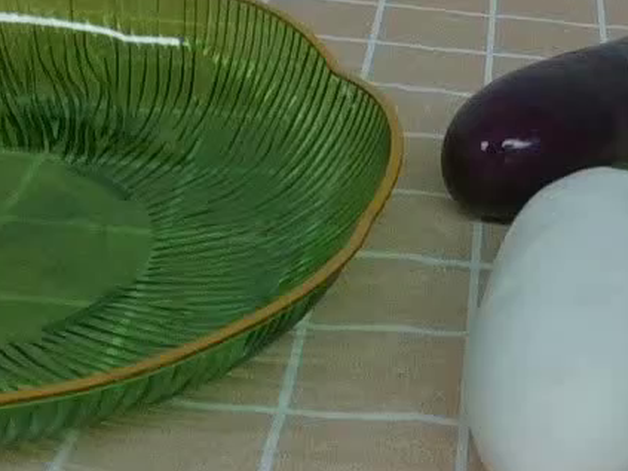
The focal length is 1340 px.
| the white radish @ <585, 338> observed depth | 0.313 metres |
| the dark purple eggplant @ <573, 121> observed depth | 0.431 metres |
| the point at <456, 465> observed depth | 0.341 metres |
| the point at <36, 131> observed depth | 0.477 metres |
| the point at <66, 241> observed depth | 0.423 metres |
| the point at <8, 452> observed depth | 0.345 metres |
